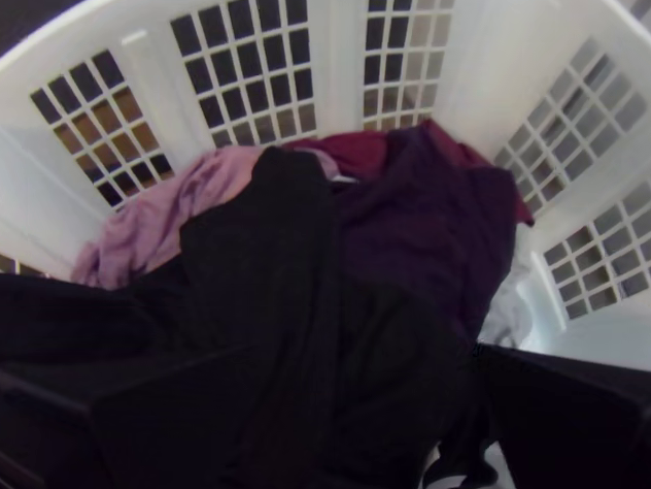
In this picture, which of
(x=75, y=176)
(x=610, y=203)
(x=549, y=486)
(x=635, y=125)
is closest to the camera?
(x=549, y=486)

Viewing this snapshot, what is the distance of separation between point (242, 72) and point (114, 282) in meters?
0.216

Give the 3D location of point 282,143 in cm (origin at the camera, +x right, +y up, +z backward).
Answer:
(-4.3, 9.8, -33.8)

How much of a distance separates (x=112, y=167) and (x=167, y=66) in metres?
0.111

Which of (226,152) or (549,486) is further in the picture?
(226,152)

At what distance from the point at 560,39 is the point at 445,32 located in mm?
106

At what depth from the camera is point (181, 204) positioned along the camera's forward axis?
30.3cm

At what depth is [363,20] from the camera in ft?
0.790

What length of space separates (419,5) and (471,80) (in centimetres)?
10.9

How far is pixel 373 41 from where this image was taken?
0.868ft

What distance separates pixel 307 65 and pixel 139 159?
6.69 inches

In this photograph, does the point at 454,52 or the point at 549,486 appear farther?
the point at 454,52

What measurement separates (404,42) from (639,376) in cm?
30.2

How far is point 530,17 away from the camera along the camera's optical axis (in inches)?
9.13

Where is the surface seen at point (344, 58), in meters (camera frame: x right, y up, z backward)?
(0.013, 0.158, -0.272)

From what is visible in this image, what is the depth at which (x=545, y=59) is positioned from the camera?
9.68 inches

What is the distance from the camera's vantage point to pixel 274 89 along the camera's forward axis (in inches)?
11.07

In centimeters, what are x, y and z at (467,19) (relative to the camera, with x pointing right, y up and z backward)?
(11.9, 20.4, -25.2)

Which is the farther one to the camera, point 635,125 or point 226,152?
point 226,152

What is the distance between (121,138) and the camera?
0.261 metres

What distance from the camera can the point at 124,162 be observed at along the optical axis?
28.1cm

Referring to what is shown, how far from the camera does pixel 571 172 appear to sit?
0.873 ft

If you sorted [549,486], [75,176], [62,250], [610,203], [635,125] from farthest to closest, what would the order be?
[62,250] > [75,176] > [610,203] > [635,125] > [549,486]
